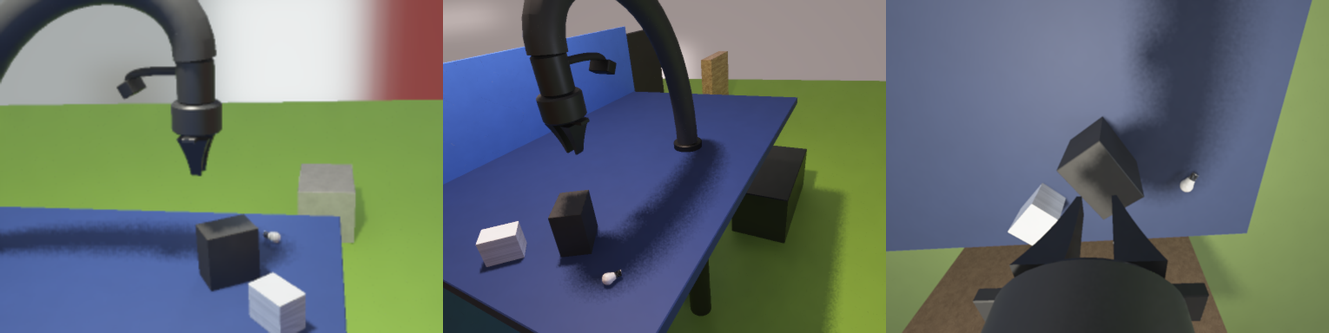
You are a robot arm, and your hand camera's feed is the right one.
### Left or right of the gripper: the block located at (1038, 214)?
left

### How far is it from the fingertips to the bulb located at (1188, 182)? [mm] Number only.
232

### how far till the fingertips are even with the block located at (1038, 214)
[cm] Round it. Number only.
13

